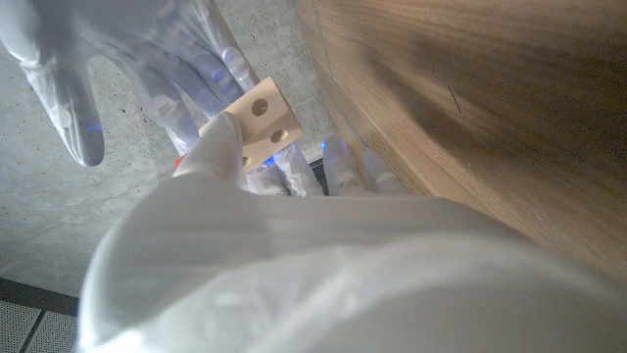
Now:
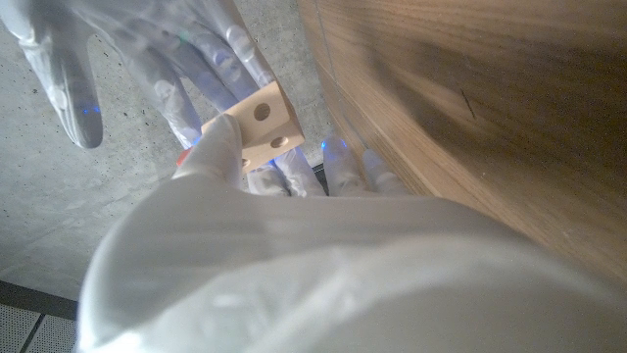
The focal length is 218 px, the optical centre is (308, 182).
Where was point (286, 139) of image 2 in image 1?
[285, 133]
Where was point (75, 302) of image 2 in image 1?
[77, 299]
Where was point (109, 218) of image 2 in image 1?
[108, 214]
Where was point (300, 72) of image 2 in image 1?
[297, 68]
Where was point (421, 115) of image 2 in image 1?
[413, 110]
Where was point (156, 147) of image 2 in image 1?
[154, 143]
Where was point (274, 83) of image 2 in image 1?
[270, 80]
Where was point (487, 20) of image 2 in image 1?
[469, 20]
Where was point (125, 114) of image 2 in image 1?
[124, 111]
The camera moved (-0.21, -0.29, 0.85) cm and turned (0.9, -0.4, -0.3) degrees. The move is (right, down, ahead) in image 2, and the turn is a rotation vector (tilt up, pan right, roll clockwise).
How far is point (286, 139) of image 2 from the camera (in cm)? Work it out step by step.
In image 1: (285, 133)
Lens distortion: small
Without the rotation = (285, 133) rotated by (-0.9, 0.4, 0.3) degrees = (287, 137)
Shift in y = 137 − 139 = -2 px, too small to triangulate
Estimated depth ≈ 13.5 cm
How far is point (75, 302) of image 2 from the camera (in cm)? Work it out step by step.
In image 1: (77, 299)
Lens distortion: small, but non-square pixels can throw off triangulation
Estimated depth ≈ 108.3 cm
